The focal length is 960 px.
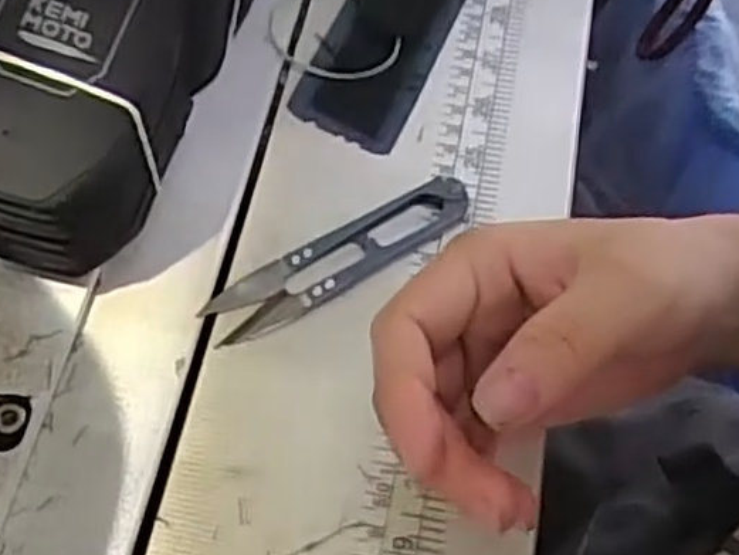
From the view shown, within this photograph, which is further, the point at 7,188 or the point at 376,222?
the point at 376,222

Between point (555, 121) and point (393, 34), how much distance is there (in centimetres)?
7.4

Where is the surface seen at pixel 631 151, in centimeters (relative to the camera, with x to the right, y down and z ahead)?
(18.7, -9.1, 69.9)

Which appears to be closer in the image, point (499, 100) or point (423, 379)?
point (423, 379)

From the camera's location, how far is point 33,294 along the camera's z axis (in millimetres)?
315

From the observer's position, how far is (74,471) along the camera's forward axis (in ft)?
0.98

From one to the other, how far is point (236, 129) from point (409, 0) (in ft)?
0.30

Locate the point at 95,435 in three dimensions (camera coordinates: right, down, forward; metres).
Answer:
(-0.088, 0.051, 0.306)

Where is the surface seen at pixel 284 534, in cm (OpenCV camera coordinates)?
(-2.6, 7.9, 29.5)

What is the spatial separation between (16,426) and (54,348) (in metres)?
0.03

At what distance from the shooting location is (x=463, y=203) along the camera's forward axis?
0.35m

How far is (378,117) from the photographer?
376 millimetres

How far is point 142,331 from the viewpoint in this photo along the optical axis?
325mm

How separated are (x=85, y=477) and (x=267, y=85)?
0.17 m

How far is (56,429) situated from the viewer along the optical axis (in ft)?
1.00

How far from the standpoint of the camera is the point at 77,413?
0.31 metres

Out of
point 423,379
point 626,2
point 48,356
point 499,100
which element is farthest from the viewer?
point 626,2

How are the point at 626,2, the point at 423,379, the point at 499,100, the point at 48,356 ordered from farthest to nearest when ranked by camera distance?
the point at 626,2 → the point at 499,100 → the point at 48,356 → the point at 423,379

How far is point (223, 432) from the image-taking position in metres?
0.31

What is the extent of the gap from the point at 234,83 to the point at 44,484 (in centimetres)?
17.3

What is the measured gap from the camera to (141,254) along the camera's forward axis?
1.114ft

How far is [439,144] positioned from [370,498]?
5.58 inches

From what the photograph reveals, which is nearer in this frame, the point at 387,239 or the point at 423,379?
the point at 423,379
